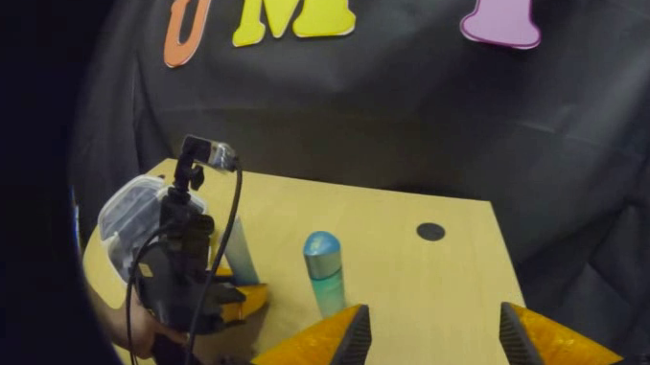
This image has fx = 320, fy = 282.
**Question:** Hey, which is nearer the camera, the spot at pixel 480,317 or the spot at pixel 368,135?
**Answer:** the spot at pixel 480,317

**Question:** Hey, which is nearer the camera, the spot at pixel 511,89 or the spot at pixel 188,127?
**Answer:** the spot at pixel 511,89

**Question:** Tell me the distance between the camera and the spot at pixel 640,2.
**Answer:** 0.318 meters

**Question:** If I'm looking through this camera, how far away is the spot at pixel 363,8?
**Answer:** 0.582 meters

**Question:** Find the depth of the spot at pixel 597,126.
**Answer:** 0.499 meters

